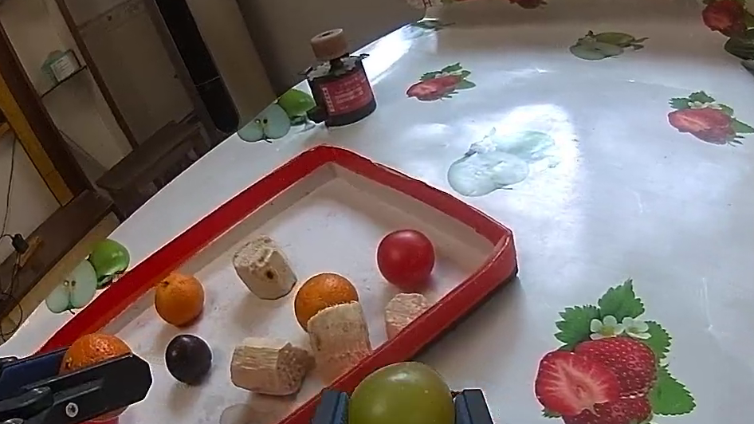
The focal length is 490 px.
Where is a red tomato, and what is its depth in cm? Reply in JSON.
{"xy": [405, 255], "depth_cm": 26.3}
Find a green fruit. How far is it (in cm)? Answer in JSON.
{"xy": [400, 410], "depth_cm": 11.4}
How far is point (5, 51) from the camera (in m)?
1.300
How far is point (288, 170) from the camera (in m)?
0.373
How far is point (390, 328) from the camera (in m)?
0.238
